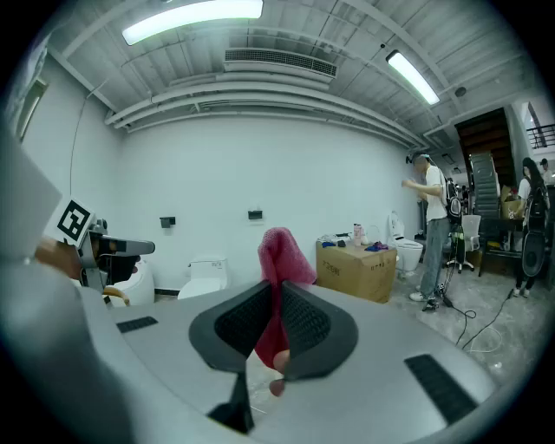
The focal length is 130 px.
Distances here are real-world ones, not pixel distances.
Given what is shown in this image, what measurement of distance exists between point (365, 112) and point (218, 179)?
213.2 cm

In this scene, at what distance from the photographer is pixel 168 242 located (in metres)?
1.292

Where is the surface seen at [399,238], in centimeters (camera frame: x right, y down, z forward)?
(210.1, 32.5, 179.9)

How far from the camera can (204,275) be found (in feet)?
3.640

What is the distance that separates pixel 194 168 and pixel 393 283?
99.69 inches

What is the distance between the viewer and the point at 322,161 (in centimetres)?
163.2

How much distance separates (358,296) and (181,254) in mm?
1907

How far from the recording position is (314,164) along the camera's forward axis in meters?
1.611

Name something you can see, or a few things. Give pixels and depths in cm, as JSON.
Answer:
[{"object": "pink cloth", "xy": [283, 252], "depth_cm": 11.1}]

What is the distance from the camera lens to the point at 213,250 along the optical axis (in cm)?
141.5

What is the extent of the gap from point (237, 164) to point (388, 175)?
8.222ft

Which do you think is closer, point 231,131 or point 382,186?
point 231,131

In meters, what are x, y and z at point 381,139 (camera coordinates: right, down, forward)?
(1.958, -1.532, 1.873)

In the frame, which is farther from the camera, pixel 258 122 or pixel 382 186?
pixel 382 186

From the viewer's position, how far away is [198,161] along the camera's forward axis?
133.3 cm

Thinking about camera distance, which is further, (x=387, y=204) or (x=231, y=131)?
(x=387, y=204)

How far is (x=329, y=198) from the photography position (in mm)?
1667

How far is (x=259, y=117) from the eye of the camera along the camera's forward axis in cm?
145.6
